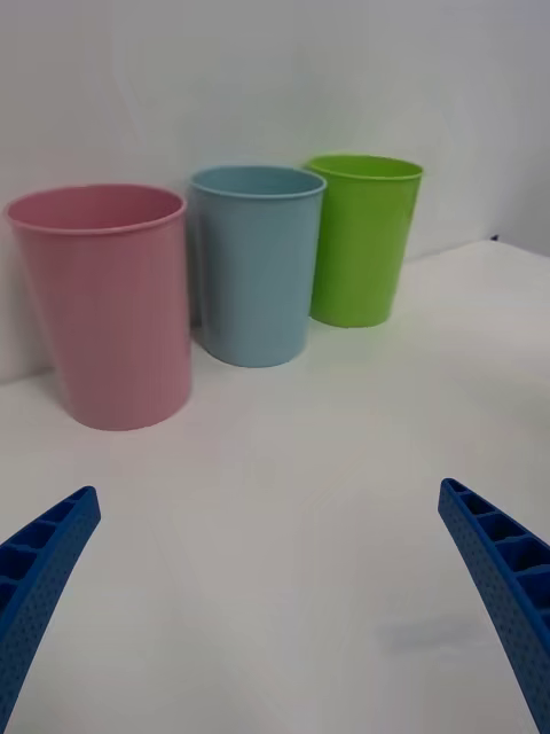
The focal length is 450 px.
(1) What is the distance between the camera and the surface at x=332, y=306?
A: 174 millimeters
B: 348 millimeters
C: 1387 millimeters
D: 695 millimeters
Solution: D: 695 millimeters
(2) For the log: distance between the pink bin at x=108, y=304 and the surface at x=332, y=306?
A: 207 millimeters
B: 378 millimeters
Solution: B: 378 millimeters
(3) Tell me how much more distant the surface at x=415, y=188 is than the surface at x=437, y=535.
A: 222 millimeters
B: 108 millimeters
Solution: A: 222 millimeters
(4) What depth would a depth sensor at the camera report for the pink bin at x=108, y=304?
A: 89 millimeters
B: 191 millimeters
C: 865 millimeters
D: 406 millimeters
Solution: D: 406 millimeters
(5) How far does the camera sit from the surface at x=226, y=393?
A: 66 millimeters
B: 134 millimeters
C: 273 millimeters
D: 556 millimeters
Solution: D: 556 millimeters
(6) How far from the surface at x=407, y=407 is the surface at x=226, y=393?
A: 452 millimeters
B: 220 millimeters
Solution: B: 220 millimeters
